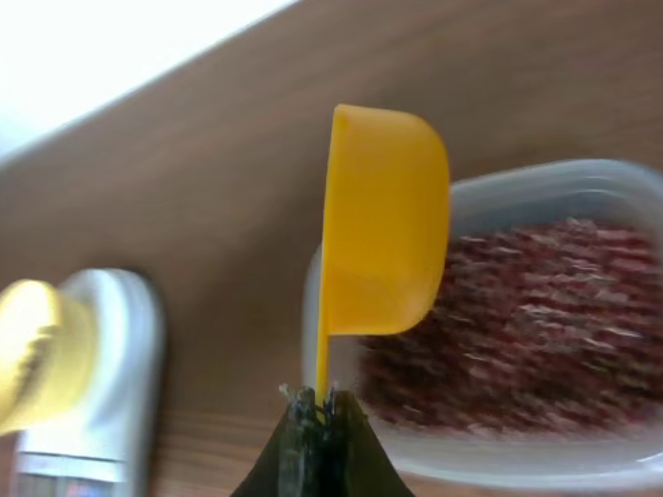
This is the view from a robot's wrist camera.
Prompt: From this vantage point, how far off is the surface at (115, 283)?
Response: ~38.4 cm

Prompt: Depth-wise, which is further back, the surface at (594, 461) or the surface at (138, 140)?
Response: the surface at (138, 140)

Prompt: farther from camera: the surface at (540, 90) or the surface at (352, 104)?
Response: the surface at (352, 104)

Prompt: Please tell me the depth of the surface at (394, 463) as seen from the camera.
Response: ~18.1 cm

Prompt: please estimate depth for the surface at (466, 316)
Response: ~21.3 cm

Prompt: How long would a straight line from the surface at (138, 140) to the surface at (352, 104) be?
Response: ~29.4 cm

Prompt: Between the surface at (115, 283) and the surface at (594, 461), how far is it?
Response: ~36.3 cm

